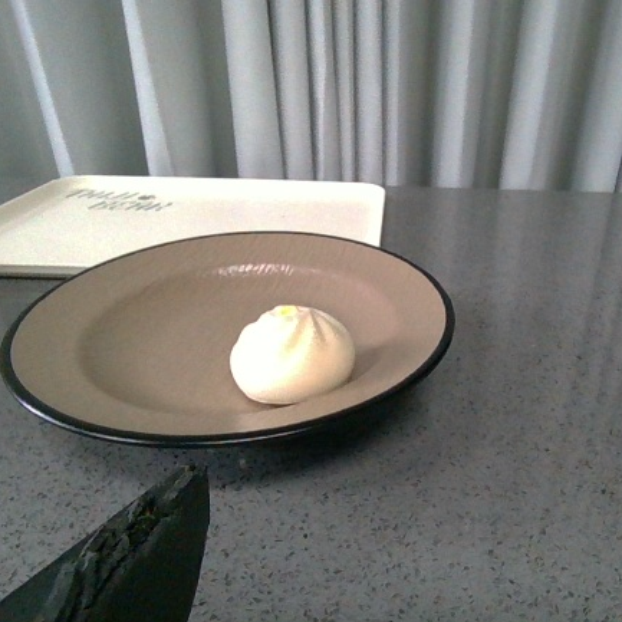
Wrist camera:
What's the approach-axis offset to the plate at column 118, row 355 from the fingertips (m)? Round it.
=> 0.18 metres
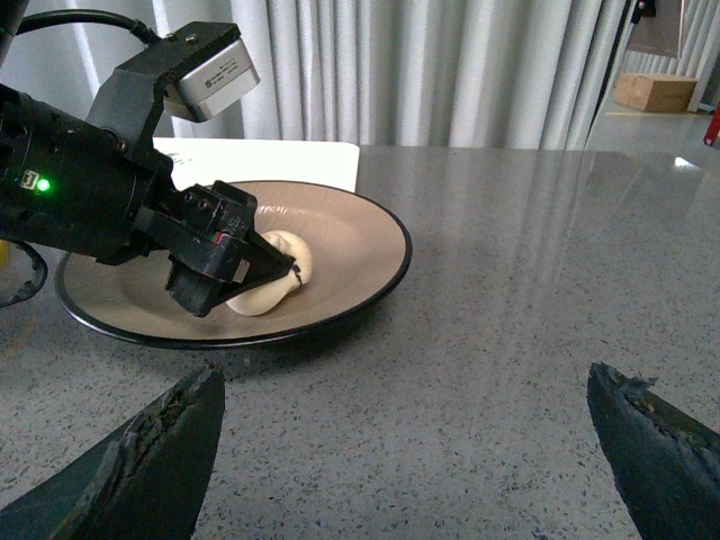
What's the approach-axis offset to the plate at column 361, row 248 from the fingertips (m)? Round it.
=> 0.22 metres
